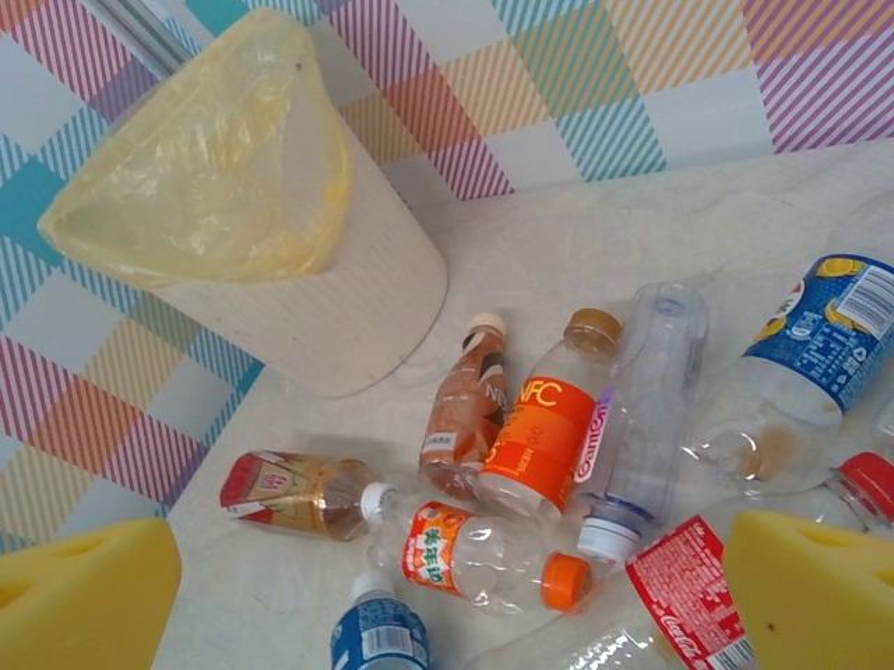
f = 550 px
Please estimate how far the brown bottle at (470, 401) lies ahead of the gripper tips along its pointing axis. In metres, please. About 0.271 m.
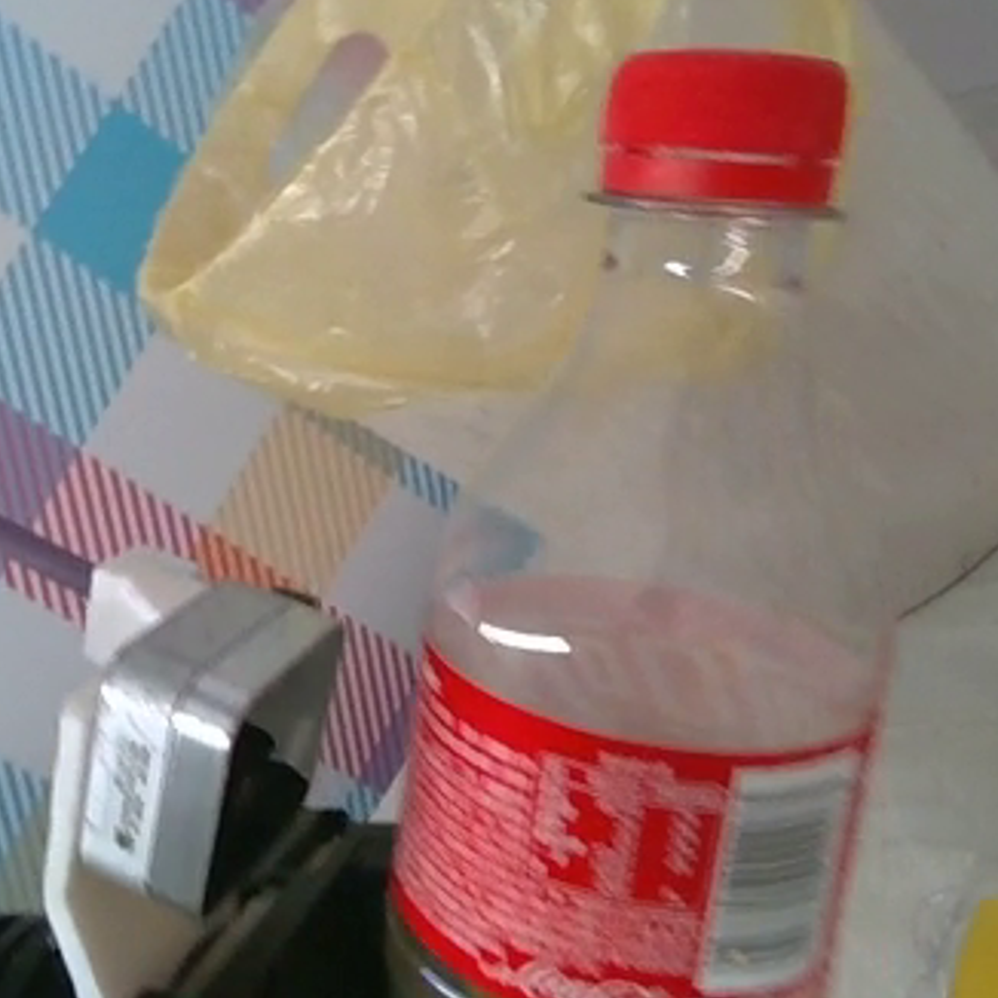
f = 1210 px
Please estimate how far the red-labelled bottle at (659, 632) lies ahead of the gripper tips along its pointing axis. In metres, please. About 0.060 m.
